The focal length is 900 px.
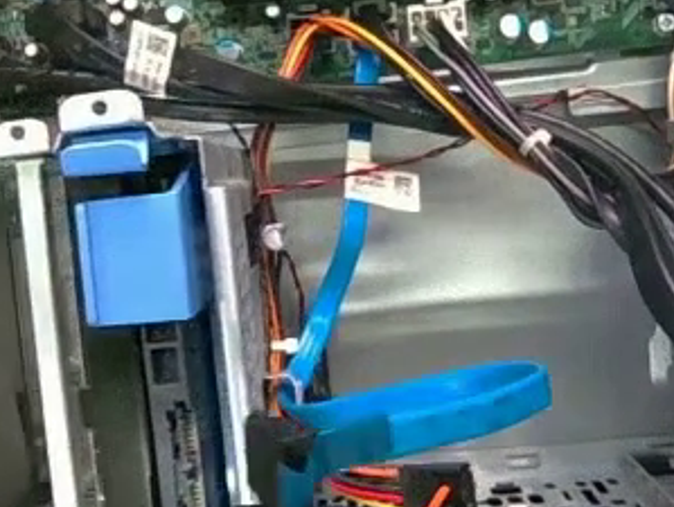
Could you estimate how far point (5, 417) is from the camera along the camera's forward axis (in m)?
0.31

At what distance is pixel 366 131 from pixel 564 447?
0.15 meters

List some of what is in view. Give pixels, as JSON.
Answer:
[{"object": "blue data cable", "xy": [422, 408]}]

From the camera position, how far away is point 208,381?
0.20 metres

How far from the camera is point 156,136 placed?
18.0cm

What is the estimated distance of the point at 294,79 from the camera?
274 mm

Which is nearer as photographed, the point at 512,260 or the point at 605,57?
the point at 605,57

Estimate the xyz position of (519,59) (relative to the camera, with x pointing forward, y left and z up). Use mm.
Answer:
(317, -63, 68)

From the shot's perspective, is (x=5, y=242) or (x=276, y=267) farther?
(x=5, y=242)

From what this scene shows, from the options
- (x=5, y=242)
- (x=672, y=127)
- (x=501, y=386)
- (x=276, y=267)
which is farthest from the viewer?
(x=5, y=242)

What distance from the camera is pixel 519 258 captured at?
0.34 m

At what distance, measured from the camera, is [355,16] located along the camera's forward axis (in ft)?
0.98

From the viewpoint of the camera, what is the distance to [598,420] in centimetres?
34.4

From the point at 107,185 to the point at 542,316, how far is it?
20.4cm

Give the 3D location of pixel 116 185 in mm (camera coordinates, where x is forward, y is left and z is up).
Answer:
(183, 46, 14)

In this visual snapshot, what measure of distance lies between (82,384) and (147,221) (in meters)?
0.04

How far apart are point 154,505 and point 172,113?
4.65 inches

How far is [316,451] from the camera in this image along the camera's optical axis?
146 millimetres
